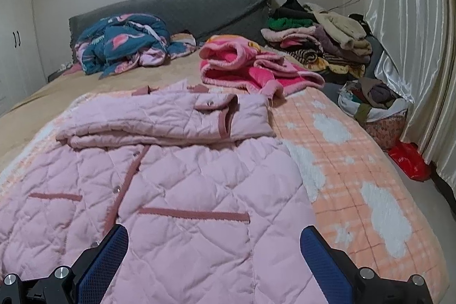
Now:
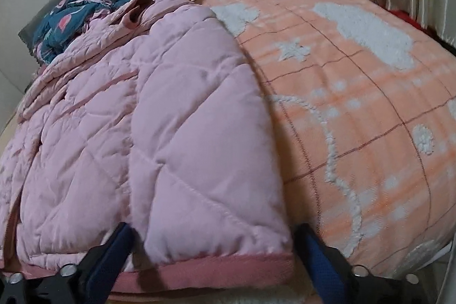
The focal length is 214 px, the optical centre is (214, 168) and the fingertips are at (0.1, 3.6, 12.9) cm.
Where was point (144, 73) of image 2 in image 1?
[259, 226]
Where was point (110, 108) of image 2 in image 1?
[234, 249]
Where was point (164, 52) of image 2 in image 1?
[276, 216]
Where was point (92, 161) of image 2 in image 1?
[228, 292]
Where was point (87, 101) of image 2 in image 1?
[196, 218]
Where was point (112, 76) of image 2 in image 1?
[218, 201]
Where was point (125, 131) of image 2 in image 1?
[249, 275]
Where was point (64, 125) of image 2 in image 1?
[171, 230]
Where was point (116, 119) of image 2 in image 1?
[240, 262]
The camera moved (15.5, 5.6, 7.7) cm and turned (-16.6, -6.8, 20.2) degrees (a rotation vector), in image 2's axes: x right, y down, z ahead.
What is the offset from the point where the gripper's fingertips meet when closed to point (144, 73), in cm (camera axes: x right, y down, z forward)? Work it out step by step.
Same point in image 1: (259, 226)
Lens distortion: too large to triangulate
Depth by eye ≈ 17.2 cm
Right of the camera ≈ -6.3 cm
Down from the camera ≈ -8.5 cm
Offset = (right, down, depth) - fingertips = (-6.3, -8.5, 17.2) - (0.1, 3.6, 12.9) = (-6.4, -12.1, 4.3) cm
Would closing now pinch that exact spot? no
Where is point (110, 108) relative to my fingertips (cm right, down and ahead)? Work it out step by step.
Same point in image 1: (234, 249)
Lens distortion: too large to triangulate
Depth by eye ≈ 16.3 cm
Right of the camera ≈ -8.9 cm
Down from the camera ≈ -5.1 cm
Offset = (right, down, depth) - fingertips = (-8.9, -5.1, 16.3) - (0.1, 3.6, 12.9) = (-9.0, -8.7, 3.4) cm
Would closing now pinch that exact spot? no
